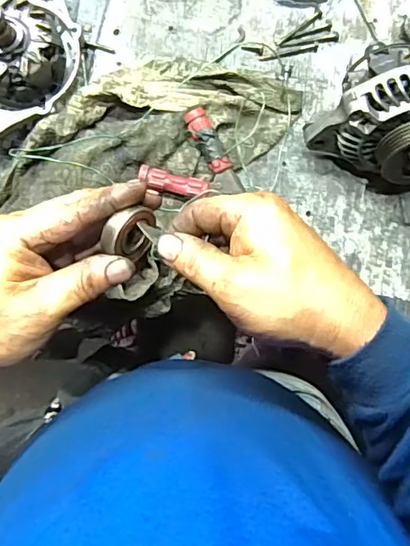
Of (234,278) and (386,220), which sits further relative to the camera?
(386,220)

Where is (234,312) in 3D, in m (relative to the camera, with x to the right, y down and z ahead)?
(0.016, 0.019, 0.287)

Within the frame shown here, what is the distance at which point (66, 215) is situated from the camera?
0.999ft

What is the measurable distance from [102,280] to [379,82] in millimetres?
280

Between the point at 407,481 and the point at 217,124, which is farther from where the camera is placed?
the point at 217,124

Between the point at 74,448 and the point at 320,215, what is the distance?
0.313 meters

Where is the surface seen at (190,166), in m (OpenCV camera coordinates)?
(-0.015, -0.109, 0.498)

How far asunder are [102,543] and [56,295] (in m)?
0.124

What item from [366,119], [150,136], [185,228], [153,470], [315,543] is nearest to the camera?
[315,543]

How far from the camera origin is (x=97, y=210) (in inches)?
12.11

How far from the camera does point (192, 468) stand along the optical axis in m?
0.291

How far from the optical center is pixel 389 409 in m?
0.292

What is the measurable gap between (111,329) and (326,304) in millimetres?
310

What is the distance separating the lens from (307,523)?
0.277m

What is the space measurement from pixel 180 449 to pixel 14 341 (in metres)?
0.111

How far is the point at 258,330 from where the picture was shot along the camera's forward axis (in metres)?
0.288

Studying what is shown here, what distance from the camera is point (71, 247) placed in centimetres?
34.6

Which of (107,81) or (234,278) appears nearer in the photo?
(234,278)

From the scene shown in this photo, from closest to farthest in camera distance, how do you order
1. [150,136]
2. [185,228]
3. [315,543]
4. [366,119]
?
1. [315,543]
2. [185,228]
3. [366,119]
4. [150,136]

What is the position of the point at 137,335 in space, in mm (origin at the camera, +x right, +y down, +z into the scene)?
(-169, 144, 1327)

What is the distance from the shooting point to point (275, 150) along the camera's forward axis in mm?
512

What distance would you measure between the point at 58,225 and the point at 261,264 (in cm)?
12.1

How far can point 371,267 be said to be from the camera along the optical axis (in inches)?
20.13
